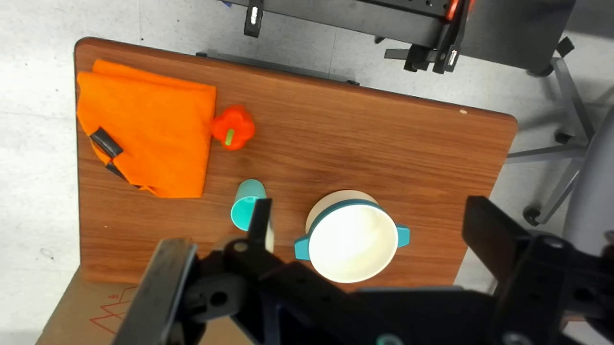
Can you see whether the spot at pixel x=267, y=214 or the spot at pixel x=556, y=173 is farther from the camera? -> the spot at pixel x=556, y=173
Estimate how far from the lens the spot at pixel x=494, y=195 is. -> roughly 148.4 centimetres
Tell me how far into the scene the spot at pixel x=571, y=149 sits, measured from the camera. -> roughly 124.1 centimetres
